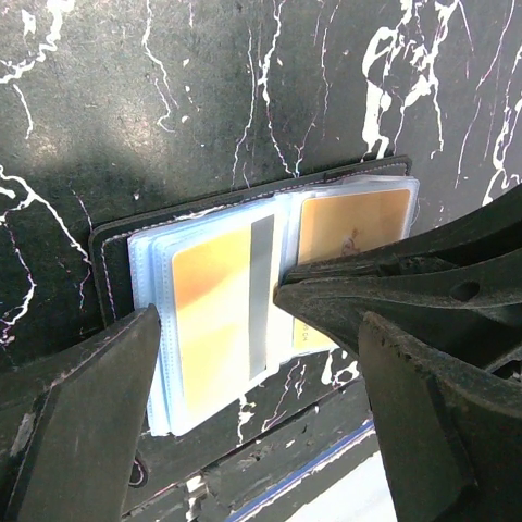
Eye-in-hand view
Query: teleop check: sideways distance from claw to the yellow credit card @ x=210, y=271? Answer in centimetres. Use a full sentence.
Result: The left/right displacement of the yellow credit card @ x=210, y=271 relative to the tool tip is 1.7 centimetres left.
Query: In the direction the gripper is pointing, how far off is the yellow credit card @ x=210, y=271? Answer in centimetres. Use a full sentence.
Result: The gripper's remaining advance to be level with the yellow credit card @ x=210, y=271 is 1.8 centimetres.
